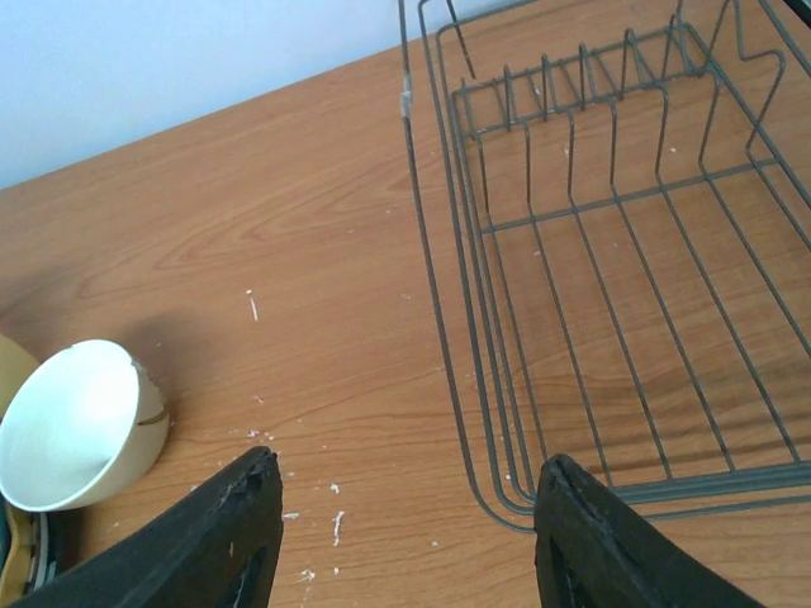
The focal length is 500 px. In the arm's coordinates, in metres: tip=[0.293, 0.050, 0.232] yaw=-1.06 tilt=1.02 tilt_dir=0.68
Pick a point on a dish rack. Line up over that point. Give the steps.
Dish rack: at (621, 288)
Where the gripper would land: (519, 542)
Error right in the image: about 0.087 m
Error up in the image: about 0.154 m
Image right, in the arm's axes = (cos(yaw), sin(yaw)) = (cos(-1.06), sin(-1.06)) = (0.489, -0.872)
Image up, in the arm's axes = (-sin(yaw), cos(yaw)) = (0.872, 0.489)
Move = error right * image right + error up * image up = 0.087 * (0.489, -0.872) + 0.154 * (0.872, 0.489) = (0.177, -0.001) m
Target = tip + move = (0.293, 0.050) + (0.177, -0.001) = (0.470, 0.049) m
Length of the move = sqrt(0.177^2 + (-0.001)^2) = 0.177 m
Lined up to begin with (within 0.02 m)? 0.177 >= 0.02, so no
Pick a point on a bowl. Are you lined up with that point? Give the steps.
Bowl: at (85, 423)
Where the gripper would land: (519, 542)
Error right in the image: about -0.324 m
Error up in the image: about 0.089 m
Image right, in the arm's axes = (cos(yaw), sin(yaw)) = (cos(-1.06), sin(-1.06)) = (0.489, -0.872)
Image up, in the arm's axes = (-sin(yaw), cos(yaw)) = (0.872, 0.489)
Move = error right * image right + error up * image up = -0.324 * (0.489, -0.872) + 0.089 * (0.872, 0.489) = (-0.081, 0.326) m
Target = tip + move = (0.293, 0.050) + (-0.081, 0.326) = (0.212, 0.376) m
Length of the move = sqrt((-0.081)^2 + 0.326^2) = 0.336 m
Lined up (within 0.02 m)? 0.336 >= 0.02, so no
